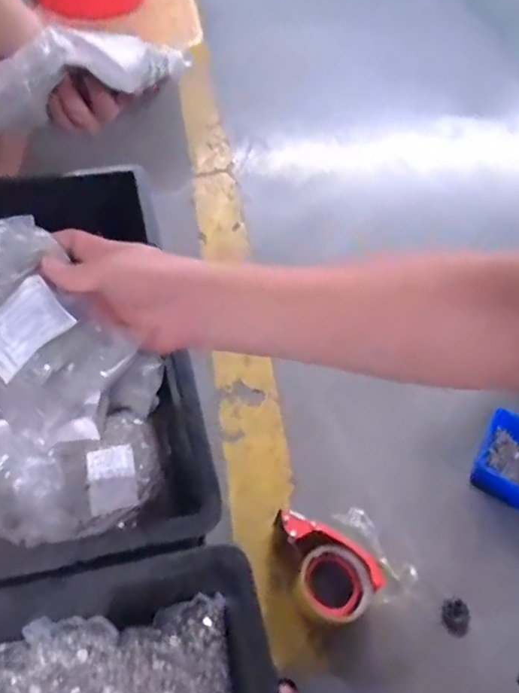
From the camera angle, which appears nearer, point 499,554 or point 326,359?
point 326,359

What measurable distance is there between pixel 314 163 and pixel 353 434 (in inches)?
31.81

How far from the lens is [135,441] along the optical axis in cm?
64.2

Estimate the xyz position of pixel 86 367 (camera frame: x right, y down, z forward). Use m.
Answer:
(-0.120, 0.014, 0.395)

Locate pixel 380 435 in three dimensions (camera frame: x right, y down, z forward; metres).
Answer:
(0.176, 0.127, 0.858)

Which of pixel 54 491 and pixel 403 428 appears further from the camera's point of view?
pixel 403 428

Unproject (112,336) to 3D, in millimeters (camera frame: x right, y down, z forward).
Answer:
(-106, -8, 408)

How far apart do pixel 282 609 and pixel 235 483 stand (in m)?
0.167

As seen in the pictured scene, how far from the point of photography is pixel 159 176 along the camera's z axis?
1.034 metres

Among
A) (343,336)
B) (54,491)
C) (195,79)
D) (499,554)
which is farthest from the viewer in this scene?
(195,79)

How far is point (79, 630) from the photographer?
1.544 feet

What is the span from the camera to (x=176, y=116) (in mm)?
1167

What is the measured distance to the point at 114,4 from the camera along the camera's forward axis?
1165mm

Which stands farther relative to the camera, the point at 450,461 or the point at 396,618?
the point at 450,461

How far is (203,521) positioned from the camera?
1.582ft

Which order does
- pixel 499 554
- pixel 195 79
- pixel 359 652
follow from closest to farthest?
pixel 359 652 < pixel 499 554 < pixel 195 79

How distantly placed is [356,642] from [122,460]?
1.214ft

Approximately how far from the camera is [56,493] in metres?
0.572

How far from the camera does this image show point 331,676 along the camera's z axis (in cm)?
70.5

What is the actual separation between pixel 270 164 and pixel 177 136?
9.73 inches

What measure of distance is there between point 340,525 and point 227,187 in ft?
2.302

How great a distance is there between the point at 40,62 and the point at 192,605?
459 millimetres

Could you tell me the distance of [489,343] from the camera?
358 mm
